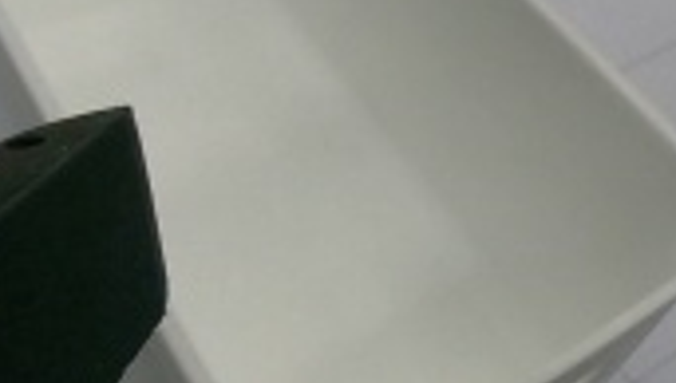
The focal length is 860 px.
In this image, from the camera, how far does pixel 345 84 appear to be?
280mm

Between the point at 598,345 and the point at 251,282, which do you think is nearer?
the point at 598,345

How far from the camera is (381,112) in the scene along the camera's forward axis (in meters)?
0.269

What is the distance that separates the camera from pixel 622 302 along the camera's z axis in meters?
0.187

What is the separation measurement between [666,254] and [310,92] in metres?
0.147

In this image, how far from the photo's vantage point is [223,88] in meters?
0.283

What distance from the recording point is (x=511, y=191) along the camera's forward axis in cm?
21.6

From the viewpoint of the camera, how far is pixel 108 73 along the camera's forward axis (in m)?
0.286

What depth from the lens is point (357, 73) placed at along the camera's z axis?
0.900 feet

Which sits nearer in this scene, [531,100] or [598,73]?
[598,73]

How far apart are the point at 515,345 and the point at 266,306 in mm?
68

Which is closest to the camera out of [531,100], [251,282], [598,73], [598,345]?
[598,345]

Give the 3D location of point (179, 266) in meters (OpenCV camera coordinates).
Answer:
(-0.041, 0.020, 0.246)

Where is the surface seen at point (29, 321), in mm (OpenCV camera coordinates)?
(-24, 11, 77)

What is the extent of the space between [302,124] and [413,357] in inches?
3.32

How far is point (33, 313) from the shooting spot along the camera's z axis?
7.7 centimetres

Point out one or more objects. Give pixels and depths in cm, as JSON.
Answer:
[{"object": "white bin", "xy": [345, 191], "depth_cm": 26.1}]
